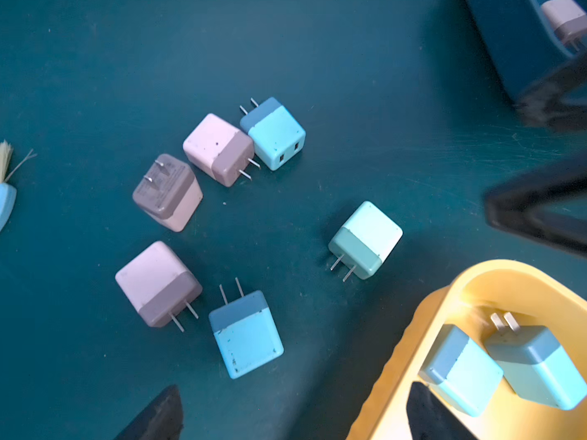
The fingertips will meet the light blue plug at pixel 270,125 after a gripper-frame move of 2.0 centimetres left, 5.3 centimetres up and 17.6 centimetres forward.
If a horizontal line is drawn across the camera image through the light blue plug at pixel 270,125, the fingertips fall below it.
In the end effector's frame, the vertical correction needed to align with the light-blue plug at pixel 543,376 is 7.5 centimetres down.
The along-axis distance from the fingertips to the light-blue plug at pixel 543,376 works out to 5.6 centimetres.
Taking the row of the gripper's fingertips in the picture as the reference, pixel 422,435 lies below it.
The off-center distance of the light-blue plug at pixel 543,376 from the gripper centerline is 16.1 centimetres right.
